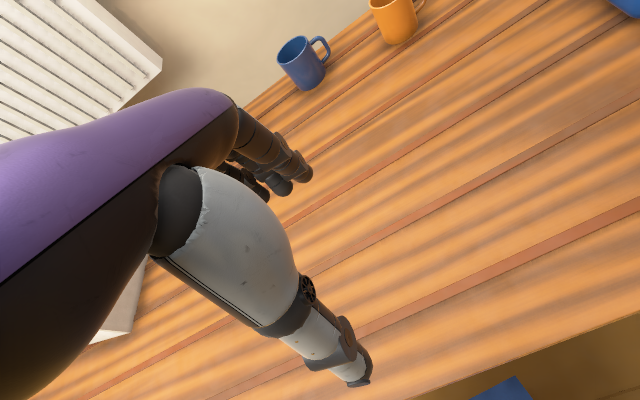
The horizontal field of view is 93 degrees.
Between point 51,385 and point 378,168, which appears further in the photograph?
point 51,385

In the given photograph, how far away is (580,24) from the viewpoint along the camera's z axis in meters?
0.513

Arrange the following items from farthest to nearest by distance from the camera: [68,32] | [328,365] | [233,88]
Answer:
[233,88]
[68,32]
[328,365]

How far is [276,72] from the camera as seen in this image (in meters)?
1.196

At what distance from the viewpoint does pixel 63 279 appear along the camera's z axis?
0.252ft

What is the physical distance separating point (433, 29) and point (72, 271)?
79.1cm

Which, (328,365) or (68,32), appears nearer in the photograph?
(328,365)

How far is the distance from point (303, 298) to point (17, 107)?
1.220 m

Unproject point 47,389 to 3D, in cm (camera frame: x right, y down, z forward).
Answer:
(-75.5, 52.5, 84.9)

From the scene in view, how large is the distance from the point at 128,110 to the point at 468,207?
472 mm

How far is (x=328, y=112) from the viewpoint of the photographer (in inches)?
29.34

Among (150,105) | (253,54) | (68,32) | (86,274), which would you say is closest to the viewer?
(86,274)

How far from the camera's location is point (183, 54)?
1.056 metres

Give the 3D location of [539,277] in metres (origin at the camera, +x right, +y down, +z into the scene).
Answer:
(0.283, 0.100, 0.395)

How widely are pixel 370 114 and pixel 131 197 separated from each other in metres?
0.619

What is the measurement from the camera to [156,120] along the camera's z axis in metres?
0.129

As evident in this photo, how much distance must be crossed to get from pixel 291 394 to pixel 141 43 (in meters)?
1.033

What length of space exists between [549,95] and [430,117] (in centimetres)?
18.3

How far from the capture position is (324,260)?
57.1 cm

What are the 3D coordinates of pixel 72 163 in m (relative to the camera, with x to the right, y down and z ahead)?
(-0.073, -0.011, 0.090)

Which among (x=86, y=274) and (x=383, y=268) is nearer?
(x=86, y=274)

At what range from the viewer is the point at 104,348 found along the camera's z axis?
31.38 inches

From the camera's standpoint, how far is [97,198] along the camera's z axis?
89 millimetres
